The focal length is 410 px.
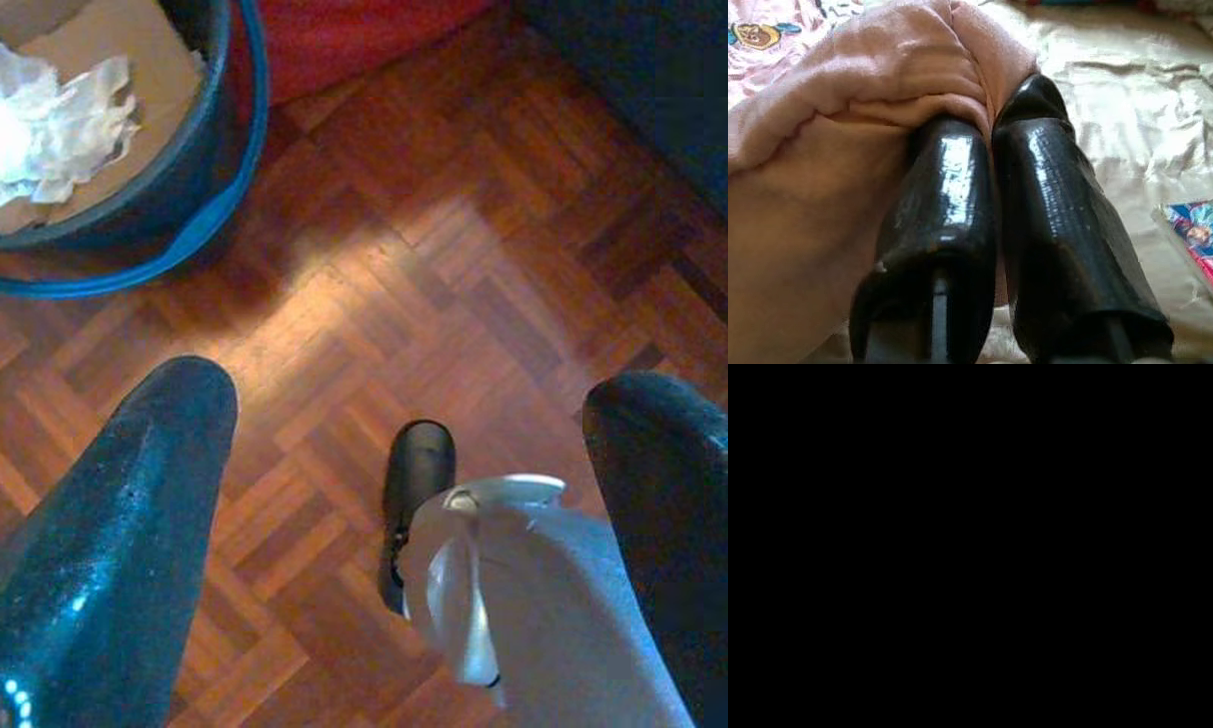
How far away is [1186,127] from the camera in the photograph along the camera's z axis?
0.874 m

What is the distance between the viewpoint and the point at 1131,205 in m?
0.691

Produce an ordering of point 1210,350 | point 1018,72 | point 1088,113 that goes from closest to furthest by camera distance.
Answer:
point 1018,72 < point 1210,350 < point 1088,113

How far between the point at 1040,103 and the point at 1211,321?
0.640 meters

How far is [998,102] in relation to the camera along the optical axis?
8.1 cm

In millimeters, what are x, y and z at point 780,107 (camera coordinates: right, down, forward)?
(-40, -15, 83)

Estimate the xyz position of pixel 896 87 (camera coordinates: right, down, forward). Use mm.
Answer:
(-15, -19, 81)

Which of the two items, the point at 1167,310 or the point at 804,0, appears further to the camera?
the point at 804,0

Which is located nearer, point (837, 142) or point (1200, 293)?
point (837, 142)

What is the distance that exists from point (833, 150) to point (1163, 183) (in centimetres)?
76.7

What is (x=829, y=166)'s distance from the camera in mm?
86

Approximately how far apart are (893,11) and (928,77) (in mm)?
17

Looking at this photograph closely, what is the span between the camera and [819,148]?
85 millimetres

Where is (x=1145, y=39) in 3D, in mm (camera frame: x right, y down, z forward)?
(486, -396, 1090)

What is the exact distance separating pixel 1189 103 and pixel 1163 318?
102.2 cm

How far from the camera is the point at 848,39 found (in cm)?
8.5

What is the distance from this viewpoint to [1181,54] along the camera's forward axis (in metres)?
1.065

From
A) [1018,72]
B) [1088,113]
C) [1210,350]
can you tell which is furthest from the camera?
[1088,113]

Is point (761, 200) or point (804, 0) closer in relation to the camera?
point (761, 200)

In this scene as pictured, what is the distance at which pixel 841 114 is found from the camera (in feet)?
0.273

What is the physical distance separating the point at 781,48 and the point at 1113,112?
0.671 metres

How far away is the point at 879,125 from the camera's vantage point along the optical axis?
0.082 meters
